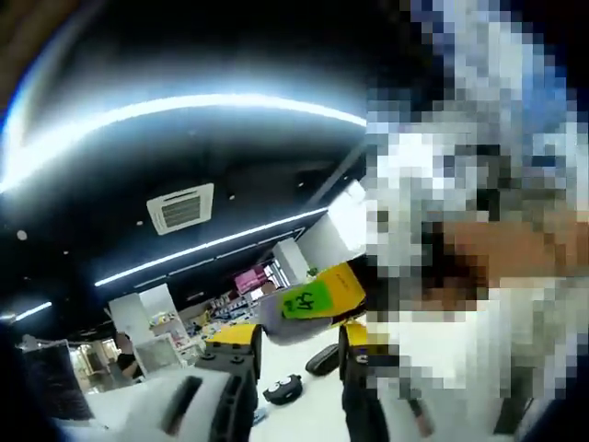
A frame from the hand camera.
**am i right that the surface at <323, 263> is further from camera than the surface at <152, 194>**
yes

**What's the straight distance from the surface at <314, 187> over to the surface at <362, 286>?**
about 4.4 m

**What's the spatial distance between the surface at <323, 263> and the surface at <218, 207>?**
about 4.0 m

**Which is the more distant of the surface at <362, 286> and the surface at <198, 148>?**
the surface at <198, 148>

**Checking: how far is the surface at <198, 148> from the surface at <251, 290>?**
about 2.5 m

